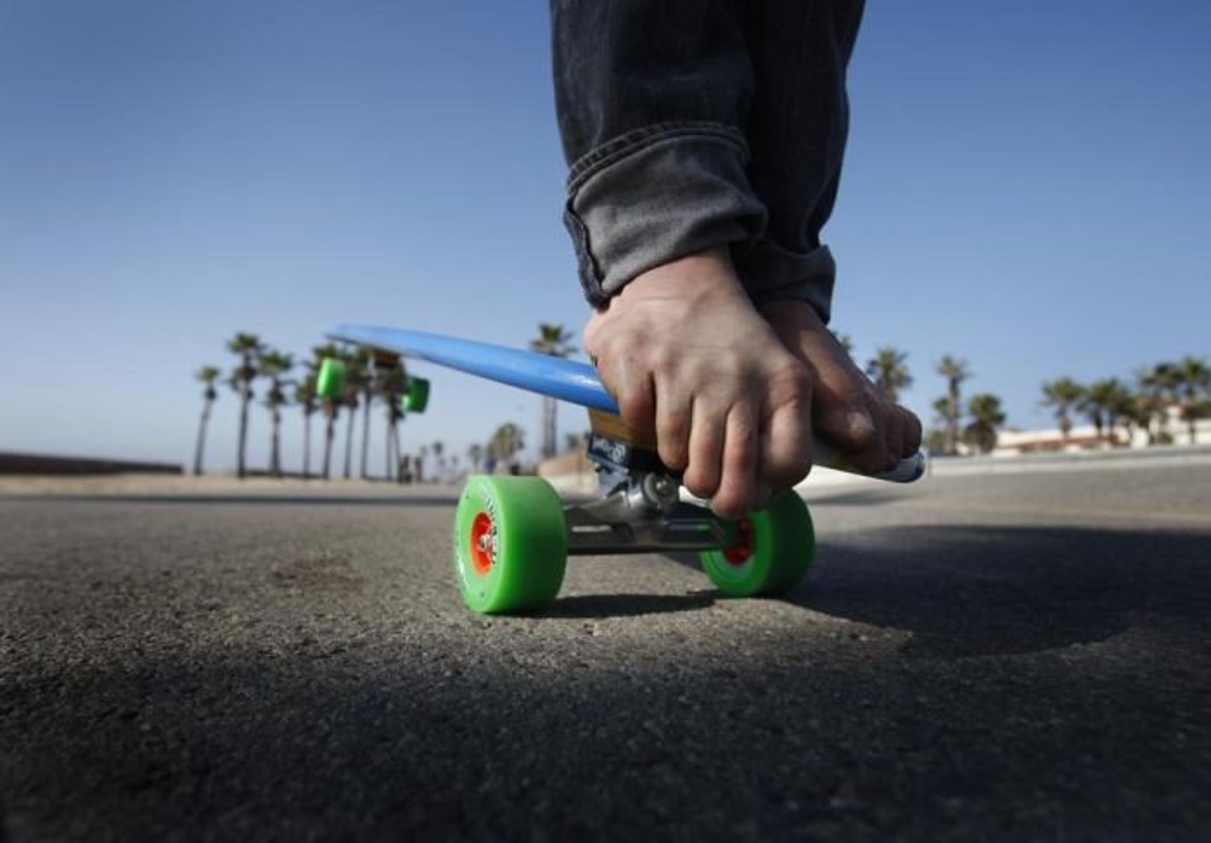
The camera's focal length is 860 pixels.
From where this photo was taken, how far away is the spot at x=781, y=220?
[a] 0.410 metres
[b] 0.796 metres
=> [a]
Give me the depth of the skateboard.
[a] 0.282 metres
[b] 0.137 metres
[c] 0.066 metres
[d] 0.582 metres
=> [d]
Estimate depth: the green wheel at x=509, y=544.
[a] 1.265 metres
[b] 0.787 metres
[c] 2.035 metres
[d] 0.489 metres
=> [d]
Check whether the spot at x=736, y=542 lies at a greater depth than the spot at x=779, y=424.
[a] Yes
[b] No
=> [a]
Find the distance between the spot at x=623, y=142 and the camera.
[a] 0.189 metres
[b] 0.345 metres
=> [b]
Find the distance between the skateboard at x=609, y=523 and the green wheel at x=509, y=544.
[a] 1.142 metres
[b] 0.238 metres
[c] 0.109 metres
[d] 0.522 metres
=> [c]
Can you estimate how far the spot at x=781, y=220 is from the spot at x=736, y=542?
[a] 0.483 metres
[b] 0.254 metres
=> [b]
